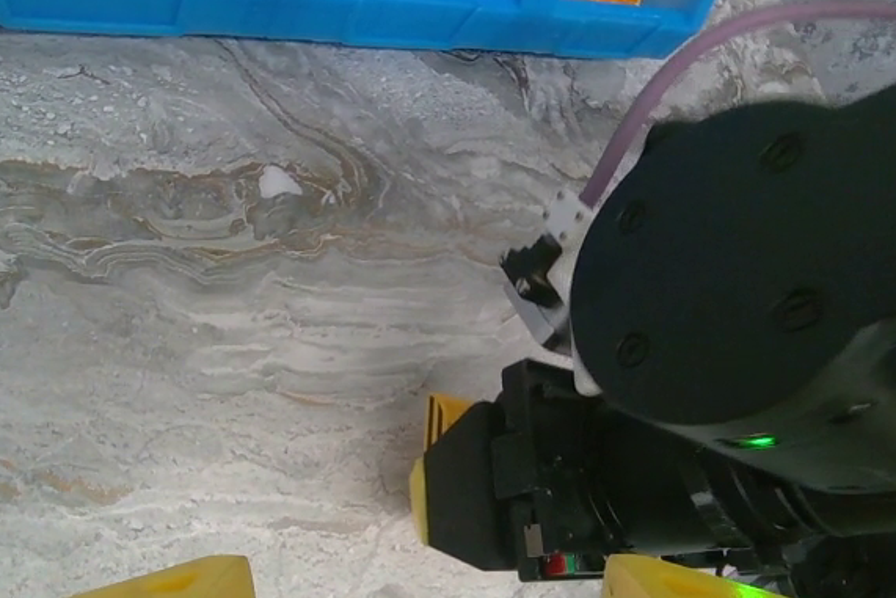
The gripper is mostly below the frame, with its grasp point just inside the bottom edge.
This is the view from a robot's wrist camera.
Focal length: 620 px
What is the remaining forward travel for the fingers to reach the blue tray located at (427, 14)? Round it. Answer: That'd be 0.30m.
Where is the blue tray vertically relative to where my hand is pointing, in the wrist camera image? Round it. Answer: That's 0.10m up, gripper frame.
